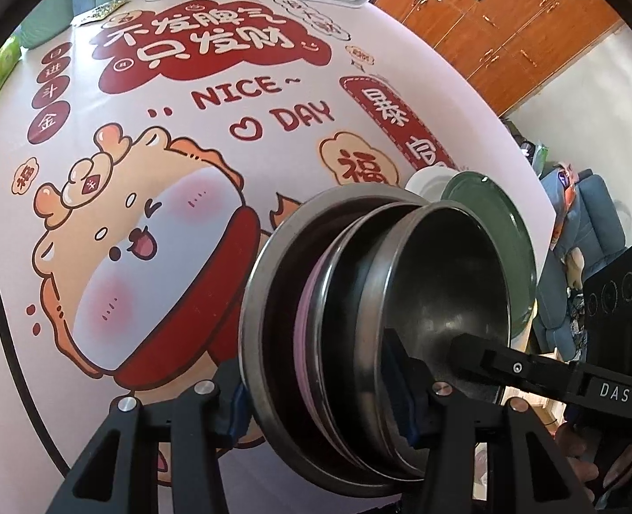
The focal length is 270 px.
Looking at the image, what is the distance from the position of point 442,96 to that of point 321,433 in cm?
54.5

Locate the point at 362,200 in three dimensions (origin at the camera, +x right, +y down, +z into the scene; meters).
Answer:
(0.022, -0.026, 0.123)

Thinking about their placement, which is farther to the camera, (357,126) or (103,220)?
(357,126)

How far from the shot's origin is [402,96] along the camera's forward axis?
339mm

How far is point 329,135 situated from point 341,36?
0.964ft

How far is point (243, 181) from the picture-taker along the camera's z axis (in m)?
0.195

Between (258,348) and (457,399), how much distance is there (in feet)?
0.215

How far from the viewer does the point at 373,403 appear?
75 millimetres

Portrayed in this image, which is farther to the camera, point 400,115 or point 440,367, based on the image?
point 400,115

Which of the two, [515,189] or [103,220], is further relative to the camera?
[515,189]

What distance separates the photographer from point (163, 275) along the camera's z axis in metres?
0.152

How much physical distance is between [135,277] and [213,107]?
16.4cm

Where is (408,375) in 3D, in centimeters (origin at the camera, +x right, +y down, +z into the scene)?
(3.1, 3.9, 8.1)

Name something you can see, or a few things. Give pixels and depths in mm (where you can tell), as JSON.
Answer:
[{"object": "green tissue pack", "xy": [3, 58]}, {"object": "printed cartoon tablecloth", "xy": [144, 233], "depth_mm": 155}, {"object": "pink bowl", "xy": [299, 326]}, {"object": "blue sofa", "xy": [586, 215]}]

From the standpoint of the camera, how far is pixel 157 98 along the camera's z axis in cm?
19.1

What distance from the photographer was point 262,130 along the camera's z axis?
8.59 inches

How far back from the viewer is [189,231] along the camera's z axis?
0.167 m

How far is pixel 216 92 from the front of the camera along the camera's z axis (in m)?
0.216
